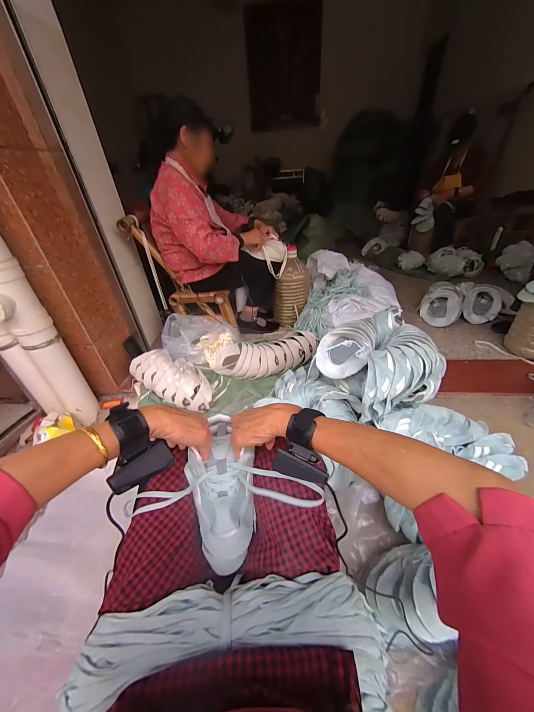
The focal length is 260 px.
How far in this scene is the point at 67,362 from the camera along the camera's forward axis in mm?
965

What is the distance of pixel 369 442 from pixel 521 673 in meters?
0.155

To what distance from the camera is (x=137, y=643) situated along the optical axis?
30.3cm

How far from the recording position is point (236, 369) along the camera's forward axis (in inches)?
42.47

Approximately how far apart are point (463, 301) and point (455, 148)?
5.110 ft

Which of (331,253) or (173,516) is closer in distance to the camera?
(173,516)

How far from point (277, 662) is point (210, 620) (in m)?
0.085

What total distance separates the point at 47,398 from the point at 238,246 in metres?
0.970

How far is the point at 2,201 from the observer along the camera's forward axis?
72.7cm

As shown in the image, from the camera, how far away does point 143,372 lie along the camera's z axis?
1037mm

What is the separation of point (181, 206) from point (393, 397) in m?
0.980

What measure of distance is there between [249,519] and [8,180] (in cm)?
106.8

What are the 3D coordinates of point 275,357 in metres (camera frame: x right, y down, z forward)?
(0.036, 0.006, 1.085)

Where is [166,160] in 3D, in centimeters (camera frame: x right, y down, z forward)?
(-39.7, -77.3, 101.4)

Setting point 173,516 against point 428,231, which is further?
point 428,231

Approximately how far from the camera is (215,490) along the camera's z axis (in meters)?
0.409

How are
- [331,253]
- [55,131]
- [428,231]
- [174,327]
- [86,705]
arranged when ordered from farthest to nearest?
[428,231] > [331,253] > [174,327] > [55,131] > [86,705]

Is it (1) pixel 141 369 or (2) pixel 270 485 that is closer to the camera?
(2) pixel 270 485

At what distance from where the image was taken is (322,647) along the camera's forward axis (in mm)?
286

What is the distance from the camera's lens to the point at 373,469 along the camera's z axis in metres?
0.257

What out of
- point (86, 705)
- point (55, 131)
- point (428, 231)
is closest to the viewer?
point (86, 705)

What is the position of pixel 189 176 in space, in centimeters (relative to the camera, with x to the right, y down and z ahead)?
(-31.3, -72.8, 104.0)

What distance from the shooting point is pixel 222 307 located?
4.146 ft
